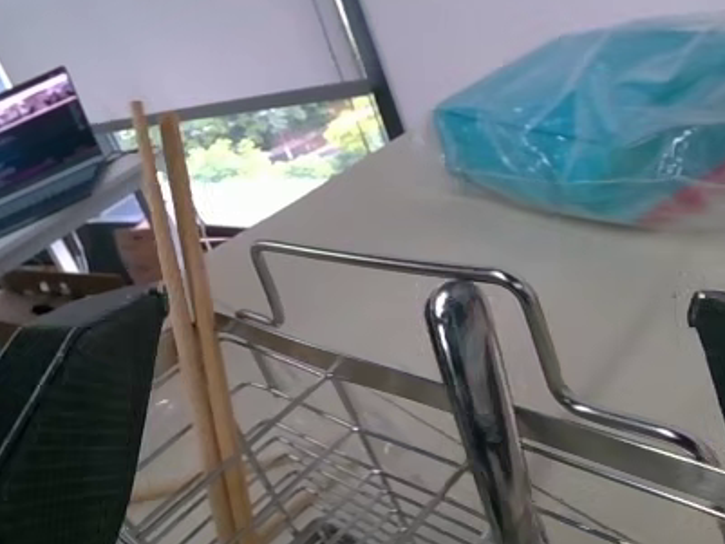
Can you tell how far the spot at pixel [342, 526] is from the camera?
roughly 328 millimeters
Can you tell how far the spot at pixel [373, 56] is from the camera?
roughly 1089 millimeters
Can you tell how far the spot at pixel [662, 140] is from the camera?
roughly 483 millimeters
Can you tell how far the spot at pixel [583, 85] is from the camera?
roughly 520 millimeters
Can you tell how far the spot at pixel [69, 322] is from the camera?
roughly 77 millimeters
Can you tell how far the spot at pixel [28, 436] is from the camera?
roughly 61 millimeters
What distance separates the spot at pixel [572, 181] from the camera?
roughly 489 millimeters
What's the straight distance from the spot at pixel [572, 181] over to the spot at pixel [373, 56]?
roughly 669 millimeters
